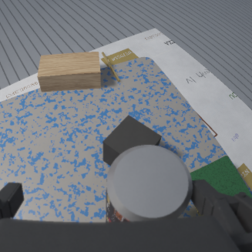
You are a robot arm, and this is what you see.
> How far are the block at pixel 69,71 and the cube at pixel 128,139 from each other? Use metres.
Approx. 0.140 meters
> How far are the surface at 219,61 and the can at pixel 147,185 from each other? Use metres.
Approx. 1.426 meters
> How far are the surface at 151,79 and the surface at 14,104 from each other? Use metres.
Approx. 0.213 meters
